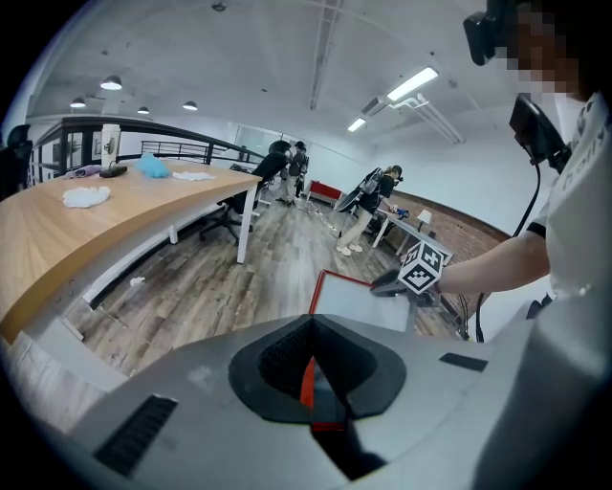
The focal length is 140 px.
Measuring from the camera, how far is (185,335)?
1.846ft

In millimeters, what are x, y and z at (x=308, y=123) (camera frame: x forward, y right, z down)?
(4320, -37, -4370)

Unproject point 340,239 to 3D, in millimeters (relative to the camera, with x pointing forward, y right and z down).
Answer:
(2255, 497, -90)

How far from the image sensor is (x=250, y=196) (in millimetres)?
983

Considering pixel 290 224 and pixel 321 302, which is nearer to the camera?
pixel 321 302

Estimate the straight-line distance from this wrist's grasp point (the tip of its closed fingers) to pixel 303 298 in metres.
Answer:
1.11

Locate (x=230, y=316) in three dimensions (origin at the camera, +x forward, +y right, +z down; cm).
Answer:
(78.9, -48.9, 44.3)

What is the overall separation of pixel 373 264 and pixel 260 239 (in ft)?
5.75

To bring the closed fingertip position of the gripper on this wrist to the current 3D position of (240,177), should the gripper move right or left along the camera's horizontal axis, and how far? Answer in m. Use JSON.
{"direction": "left", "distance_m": 0.387}

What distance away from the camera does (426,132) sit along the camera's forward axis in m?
2.42

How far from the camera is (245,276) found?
112.7 centimetres

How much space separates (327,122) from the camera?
4322 mm

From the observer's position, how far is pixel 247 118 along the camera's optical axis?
3.94 metres

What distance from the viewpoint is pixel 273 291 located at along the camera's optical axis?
1104mm

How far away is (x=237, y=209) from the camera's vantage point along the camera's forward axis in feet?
4.23

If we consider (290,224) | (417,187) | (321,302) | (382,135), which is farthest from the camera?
(382,135)

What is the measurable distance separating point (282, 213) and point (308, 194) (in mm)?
2571

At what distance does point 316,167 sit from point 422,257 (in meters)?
5.74

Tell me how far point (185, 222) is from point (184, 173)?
1.23 metres

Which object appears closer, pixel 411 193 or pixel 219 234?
pixel 219 234

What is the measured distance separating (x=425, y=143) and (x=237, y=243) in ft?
14.85

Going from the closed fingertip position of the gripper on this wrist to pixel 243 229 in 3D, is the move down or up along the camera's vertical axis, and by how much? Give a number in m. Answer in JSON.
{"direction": "up", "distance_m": 0.183}

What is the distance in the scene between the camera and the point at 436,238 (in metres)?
2.22

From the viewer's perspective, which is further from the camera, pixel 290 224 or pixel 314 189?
pixel 314 189

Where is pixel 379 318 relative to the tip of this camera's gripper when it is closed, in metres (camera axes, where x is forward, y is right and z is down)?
(0.264, 0.195, 0.159)

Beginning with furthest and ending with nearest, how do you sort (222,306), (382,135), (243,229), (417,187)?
(382,135), (417,187), (243,229), (222,306)

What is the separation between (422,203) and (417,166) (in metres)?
1.03
